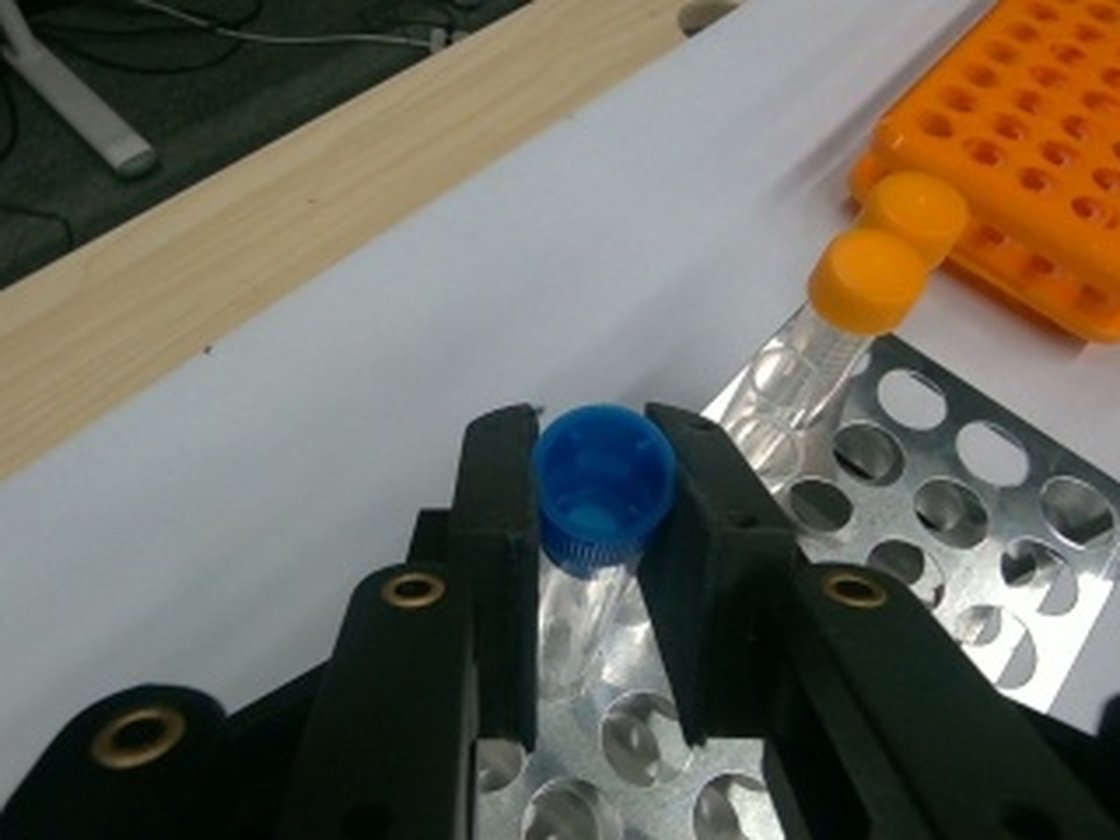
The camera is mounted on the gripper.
For my lab report, what is the width of the orange cap at x=866, y=288?
[A] 0.039 m [B] 0.020 m
B
What is the distance between the camera and the orange cap at x=866, y=288?
[A] 0.152 m [B] 0.085 m [C] 0.270 m [D] 0.048 m
A
Depth reading at the blue cap at x=603, y=453?
[A] 0.021 m [B] 0.046 m [C] 0.097 m
C
